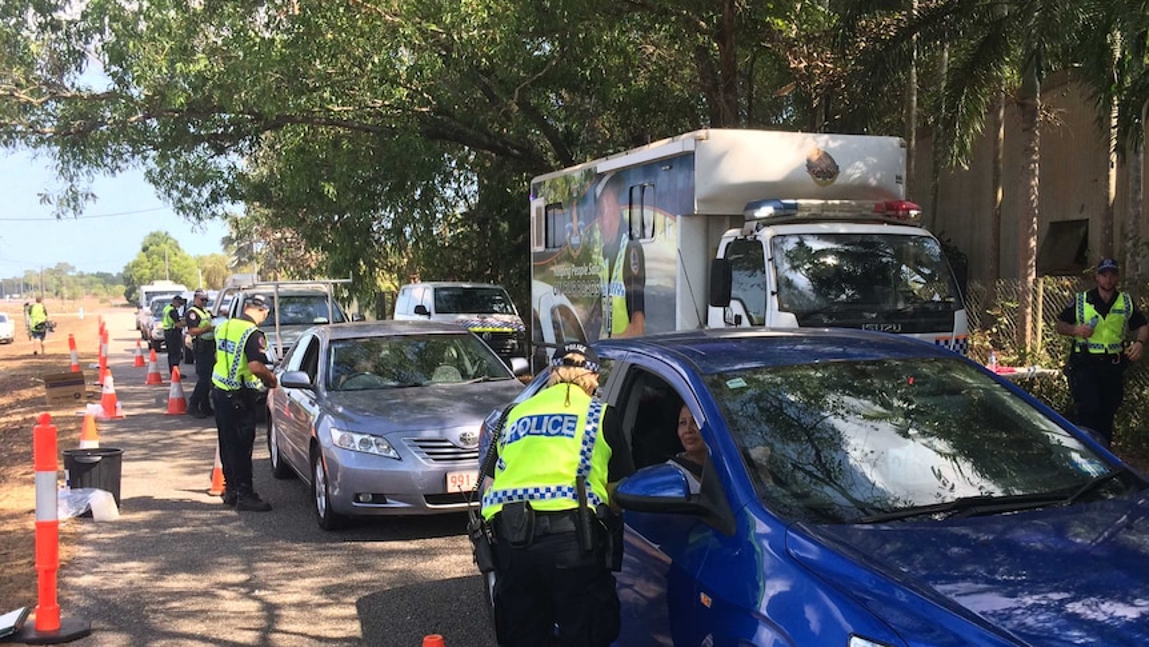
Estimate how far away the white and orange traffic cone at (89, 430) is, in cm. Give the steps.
Opposite edges: (91, 413), (88, 448)
Physical size ≈ 34.5 cm
Size in the image = √((91 - 88)² + (448 - 413)²) = 35 px
Focal length ≈ 990 px
Depth = focal length × physical size / size in the image = 990 × 34.5 / 35 = 975.9 cm
